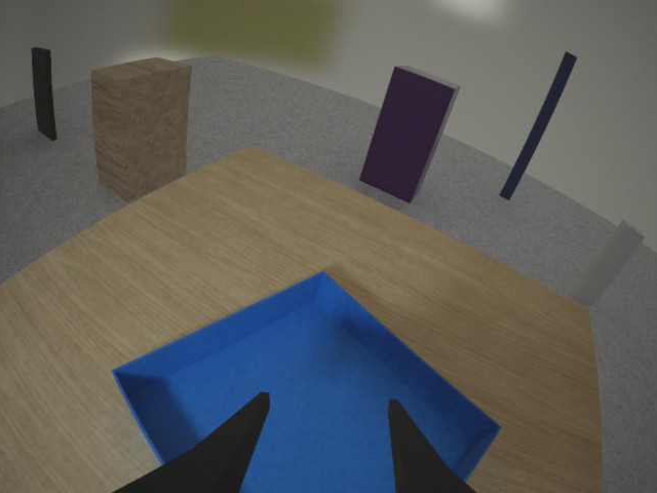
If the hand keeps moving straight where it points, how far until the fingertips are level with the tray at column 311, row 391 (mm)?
148
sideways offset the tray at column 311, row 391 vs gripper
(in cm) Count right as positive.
-2.9
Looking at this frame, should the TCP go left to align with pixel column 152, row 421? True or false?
true
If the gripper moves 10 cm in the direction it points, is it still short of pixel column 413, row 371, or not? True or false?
true
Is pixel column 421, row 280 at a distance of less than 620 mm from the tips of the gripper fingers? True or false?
true
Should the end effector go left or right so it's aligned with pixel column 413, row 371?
right
